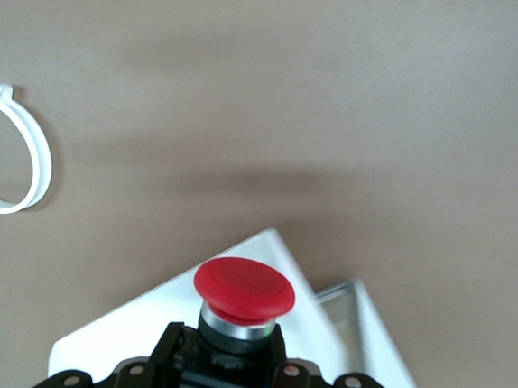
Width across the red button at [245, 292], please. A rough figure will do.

39mm

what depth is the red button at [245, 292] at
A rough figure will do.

128mm

